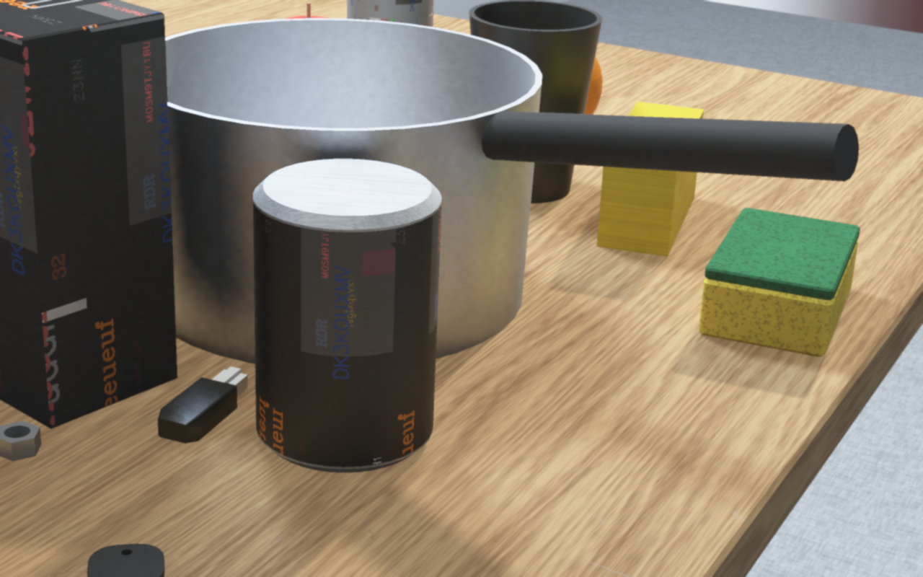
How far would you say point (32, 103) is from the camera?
585 mm

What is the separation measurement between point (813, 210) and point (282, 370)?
43.4 cm

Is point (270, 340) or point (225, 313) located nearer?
point (270, 340)

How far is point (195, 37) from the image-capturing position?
797 mm

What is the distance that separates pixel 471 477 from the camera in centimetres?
61.8

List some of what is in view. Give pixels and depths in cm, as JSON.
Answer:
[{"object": "pot", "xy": [448, 154], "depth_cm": 67.4}, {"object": "nut", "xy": [19, 441], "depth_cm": 61.3}]

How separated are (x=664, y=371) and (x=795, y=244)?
0.110m

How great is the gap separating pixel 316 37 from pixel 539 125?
0.213 metres

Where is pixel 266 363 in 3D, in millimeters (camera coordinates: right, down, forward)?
(-77, 30, 610)

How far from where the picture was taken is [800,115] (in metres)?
1.107

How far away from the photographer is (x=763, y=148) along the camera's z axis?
0.597 m

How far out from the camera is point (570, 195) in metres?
0.930

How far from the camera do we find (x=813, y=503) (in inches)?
89.10

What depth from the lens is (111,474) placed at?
608 mm

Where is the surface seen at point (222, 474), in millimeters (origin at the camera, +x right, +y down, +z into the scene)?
(-95, 74, 611)

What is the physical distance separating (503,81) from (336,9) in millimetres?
587

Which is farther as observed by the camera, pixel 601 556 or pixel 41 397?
pixel 41 397

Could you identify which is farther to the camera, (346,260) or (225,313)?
(225,313)
